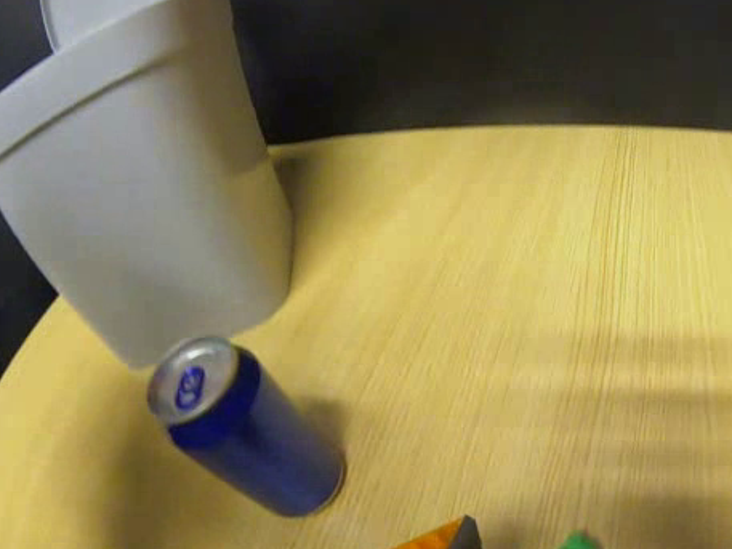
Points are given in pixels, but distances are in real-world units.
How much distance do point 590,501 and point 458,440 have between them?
0.074 metres

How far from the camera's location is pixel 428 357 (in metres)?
0.292

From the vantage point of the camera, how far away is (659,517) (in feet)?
0.553

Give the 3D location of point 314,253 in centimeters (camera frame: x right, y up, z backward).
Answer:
(-4.3, 1.9, -42.6)

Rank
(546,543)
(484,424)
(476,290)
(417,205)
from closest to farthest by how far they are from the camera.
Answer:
(546,543) < (484,424) < (476,290) < (417,205)

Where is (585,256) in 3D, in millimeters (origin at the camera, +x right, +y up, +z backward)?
(141, 14, -311)

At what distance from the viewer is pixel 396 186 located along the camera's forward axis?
1.531 ft

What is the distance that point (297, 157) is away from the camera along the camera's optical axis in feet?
2.002

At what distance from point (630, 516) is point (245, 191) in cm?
33.7

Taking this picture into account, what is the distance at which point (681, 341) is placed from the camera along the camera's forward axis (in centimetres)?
23.2

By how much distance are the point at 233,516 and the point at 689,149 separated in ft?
1.547

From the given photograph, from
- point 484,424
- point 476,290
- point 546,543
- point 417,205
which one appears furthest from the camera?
point 417,205

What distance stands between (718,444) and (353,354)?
21.6 cm

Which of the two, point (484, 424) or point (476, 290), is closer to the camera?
point (484, 424)

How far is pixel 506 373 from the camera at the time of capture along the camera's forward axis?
0.859 ft

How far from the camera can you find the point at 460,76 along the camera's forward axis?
1.583ft

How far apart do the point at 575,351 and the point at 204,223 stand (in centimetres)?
26.1

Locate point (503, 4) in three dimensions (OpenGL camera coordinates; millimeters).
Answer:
(94, 277, -397)

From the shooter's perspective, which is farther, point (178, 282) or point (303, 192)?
point (303, 192)

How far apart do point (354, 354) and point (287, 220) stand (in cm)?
18.1

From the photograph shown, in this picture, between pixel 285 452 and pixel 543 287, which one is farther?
pixel 543 287

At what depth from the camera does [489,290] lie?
0.317m

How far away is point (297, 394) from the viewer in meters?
0.310
